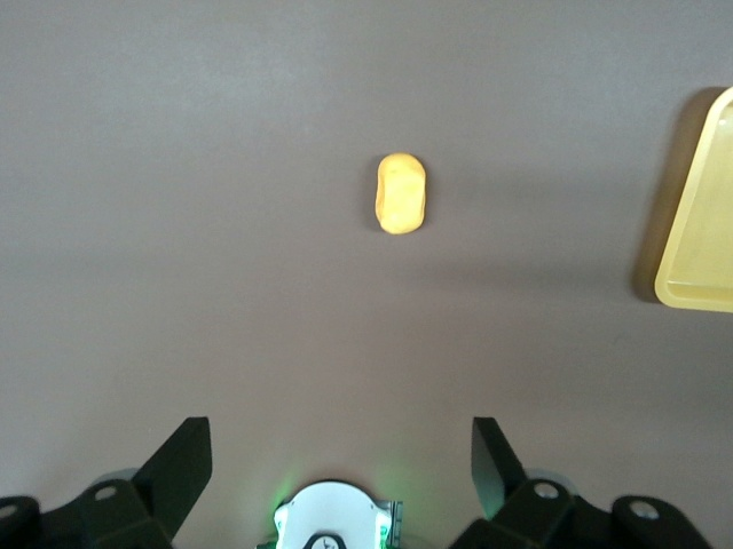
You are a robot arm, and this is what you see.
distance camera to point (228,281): 60 centimeters
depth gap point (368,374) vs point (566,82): 14 centimeters
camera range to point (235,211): 57 centimeters
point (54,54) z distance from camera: 52 centimeters
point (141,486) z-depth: 11 centimeters
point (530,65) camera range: 49 centimeters
